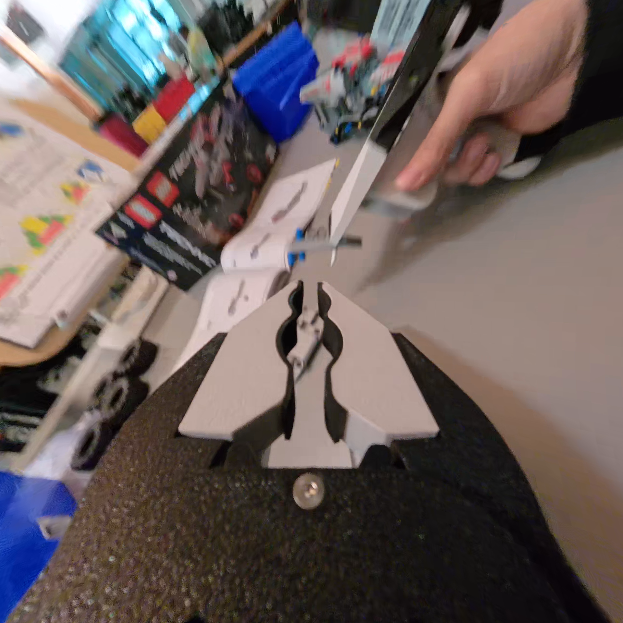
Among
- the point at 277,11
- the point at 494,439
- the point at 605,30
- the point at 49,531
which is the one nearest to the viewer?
the point at 494,439

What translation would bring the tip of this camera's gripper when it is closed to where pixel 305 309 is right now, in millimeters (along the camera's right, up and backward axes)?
(-6, -12, -89)

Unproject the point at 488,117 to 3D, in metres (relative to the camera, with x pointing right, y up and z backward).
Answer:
(0.121, 0.133, -0.179)

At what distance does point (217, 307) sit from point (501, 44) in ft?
1.045

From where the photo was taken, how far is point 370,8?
17.5 cm

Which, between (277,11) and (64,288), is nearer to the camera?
(64,288)

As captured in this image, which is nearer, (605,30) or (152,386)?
(605,30)

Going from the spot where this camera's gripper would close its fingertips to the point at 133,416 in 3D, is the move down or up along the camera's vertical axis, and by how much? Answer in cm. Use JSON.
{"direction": "down", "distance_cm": 4.2}

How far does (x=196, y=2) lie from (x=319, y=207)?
724.4 centimetres

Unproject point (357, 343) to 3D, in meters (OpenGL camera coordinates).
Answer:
(0.016, -0.011, -0.092)

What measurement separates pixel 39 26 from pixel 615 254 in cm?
789.9

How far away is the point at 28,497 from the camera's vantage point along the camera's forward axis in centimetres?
27.3

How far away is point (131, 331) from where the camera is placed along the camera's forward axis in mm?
453

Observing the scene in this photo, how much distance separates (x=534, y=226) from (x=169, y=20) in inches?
295.04

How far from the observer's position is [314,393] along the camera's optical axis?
0.678 ft

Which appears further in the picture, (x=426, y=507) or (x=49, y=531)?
(x=49, y=531)

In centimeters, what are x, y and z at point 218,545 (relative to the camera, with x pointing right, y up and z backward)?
(-1.5, -3.9, -4.3)

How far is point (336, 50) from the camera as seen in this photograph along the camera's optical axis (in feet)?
2.044

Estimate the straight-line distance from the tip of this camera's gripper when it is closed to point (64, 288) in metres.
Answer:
0.380

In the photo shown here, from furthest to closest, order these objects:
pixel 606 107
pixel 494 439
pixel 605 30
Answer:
pixel 606 107, pixel 605 30, pixel 494 439

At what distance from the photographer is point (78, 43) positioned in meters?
4.586

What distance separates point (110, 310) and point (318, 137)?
259.3cm

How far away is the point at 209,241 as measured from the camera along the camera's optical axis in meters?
0.378

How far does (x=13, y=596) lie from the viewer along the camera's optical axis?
6.23 inches

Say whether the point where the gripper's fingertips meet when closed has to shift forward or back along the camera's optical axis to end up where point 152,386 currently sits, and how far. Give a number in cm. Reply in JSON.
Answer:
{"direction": "forward", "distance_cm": 18.6}

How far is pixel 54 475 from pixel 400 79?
0.556 m

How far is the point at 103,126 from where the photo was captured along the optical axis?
1.567ft
